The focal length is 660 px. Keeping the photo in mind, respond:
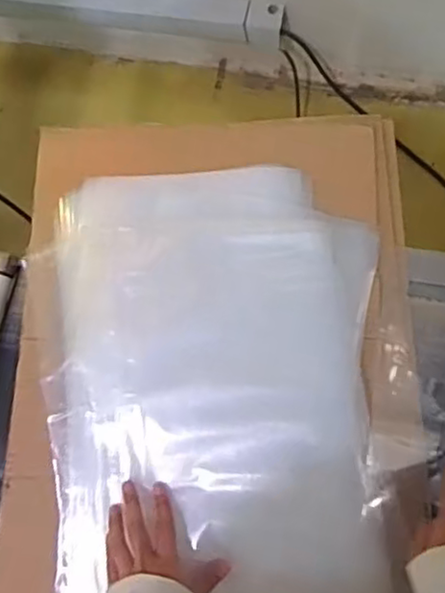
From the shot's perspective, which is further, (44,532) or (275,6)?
(275,6)

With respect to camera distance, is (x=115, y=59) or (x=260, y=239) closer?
(x=260, y=239)

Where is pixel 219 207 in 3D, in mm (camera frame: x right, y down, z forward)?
(-3, -99, 722)

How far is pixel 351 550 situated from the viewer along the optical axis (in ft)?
2.149

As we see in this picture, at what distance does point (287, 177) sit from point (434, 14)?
0.915 m

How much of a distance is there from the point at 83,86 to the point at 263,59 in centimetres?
46.2

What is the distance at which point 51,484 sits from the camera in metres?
0.713

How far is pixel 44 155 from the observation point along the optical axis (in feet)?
2.533

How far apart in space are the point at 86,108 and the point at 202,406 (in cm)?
116.7

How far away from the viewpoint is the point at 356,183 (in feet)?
2.442

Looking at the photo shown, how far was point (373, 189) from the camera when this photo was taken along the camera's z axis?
0.741 meters

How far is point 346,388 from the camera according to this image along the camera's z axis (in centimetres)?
69.0

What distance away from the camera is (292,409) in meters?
0.693

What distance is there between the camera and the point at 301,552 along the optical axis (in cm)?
66.1

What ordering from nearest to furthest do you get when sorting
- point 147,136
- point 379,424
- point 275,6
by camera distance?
1. point 379,424
2. point 147,136
3. point 275,6

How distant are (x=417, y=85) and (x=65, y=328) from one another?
1.181 meters

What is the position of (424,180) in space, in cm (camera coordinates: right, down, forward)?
(47.1, -27.0, 148.1)

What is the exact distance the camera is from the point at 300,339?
2.305ft

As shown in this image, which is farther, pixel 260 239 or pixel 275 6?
pixel 275 6

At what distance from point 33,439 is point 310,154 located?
437 mm

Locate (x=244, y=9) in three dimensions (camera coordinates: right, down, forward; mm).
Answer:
(47, -639, 1407)

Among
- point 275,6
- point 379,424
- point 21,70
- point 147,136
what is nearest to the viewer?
point 379,424

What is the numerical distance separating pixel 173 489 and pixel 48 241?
0.305 meters
